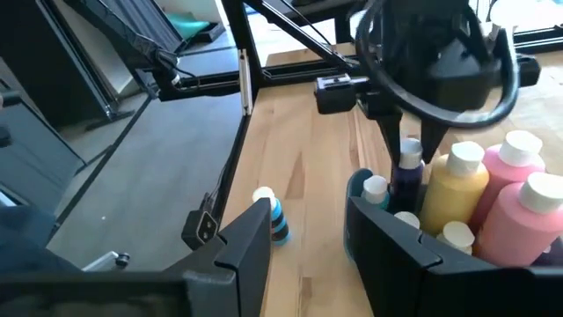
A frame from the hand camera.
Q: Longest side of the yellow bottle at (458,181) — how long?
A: 8.4 centimeters
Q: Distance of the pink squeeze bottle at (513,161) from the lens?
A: 25.8 centimeters
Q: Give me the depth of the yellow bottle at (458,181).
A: 26.5 centimeters
